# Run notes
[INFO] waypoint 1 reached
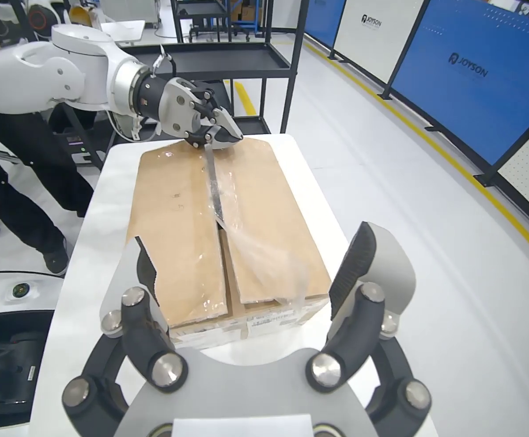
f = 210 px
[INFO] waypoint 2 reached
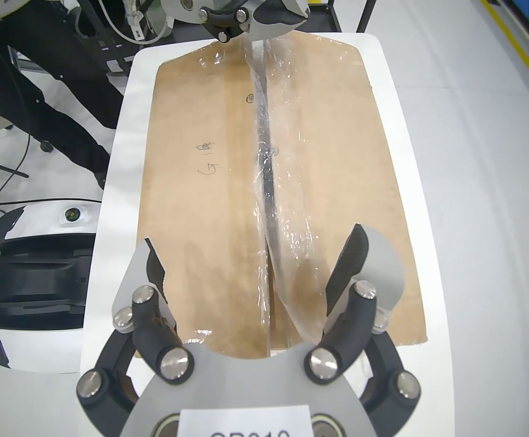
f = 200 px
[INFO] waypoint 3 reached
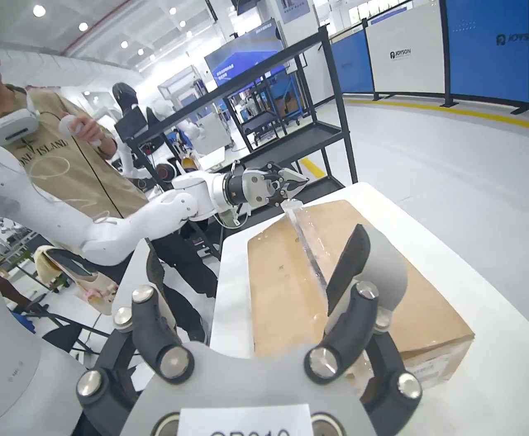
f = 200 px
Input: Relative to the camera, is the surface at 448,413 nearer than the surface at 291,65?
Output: Yep.
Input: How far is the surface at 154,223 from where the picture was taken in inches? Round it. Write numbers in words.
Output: Seventeen inches.
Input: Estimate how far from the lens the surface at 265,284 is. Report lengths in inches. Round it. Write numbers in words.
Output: Fourteen inches.
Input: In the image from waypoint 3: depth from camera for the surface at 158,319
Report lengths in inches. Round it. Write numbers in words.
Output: Three inches.
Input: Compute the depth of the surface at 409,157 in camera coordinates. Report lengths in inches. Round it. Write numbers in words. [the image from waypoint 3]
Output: Sixty-four inches.
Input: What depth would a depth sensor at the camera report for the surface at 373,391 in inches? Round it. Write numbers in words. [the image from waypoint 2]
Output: Three inches.
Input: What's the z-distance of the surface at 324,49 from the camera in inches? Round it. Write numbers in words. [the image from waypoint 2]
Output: Nine inches.
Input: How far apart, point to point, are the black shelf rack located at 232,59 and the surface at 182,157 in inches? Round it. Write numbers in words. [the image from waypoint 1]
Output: Twenty-seven inches.
